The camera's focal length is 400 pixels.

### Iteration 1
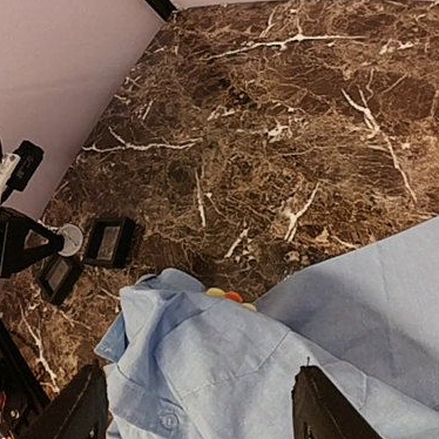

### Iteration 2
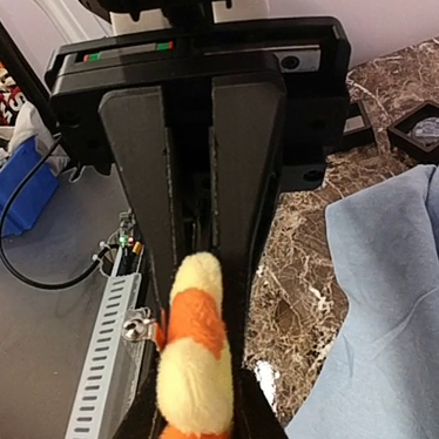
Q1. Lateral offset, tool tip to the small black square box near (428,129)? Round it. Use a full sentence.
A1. Seen from the wrist camera, the small black square box near (428,129) is offset from the fingertips by 24 centimeters right.

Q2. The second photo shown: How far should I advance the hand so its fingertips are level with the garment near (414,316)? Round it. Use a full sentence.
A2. The along-axis distance from the fingertips to the garment near (414,316) works out to 7 centimeters.

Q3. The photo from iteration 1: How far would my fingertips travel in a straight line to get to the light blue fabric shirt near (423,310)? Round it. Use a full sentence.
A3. Measured at the fingertips, my distance to the light blue fabric shirt near (423,310) is 27 centimeters.

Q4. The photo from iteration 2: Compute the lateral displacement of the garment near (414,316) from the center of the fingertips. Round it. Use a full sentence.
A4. Centering the tool tip on the garment near (414,316) calls for a sideways translation of 11 centimeters right.

